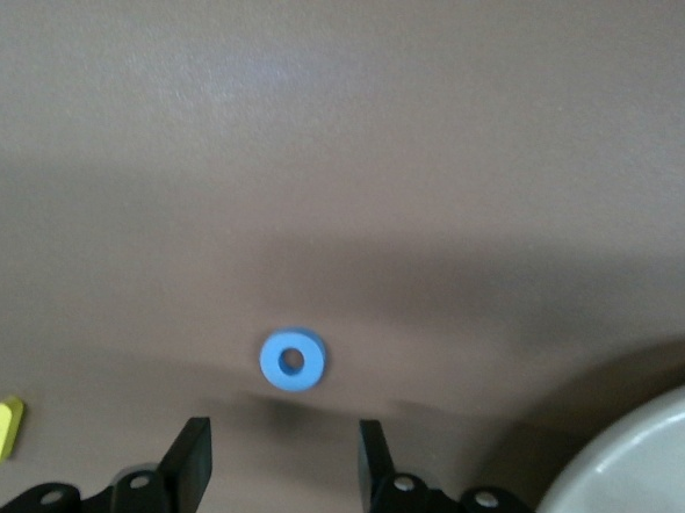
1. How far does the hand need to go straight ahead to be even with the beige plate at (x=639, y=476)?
0.6 centimeters
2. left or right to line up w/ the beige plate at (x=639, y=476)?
right
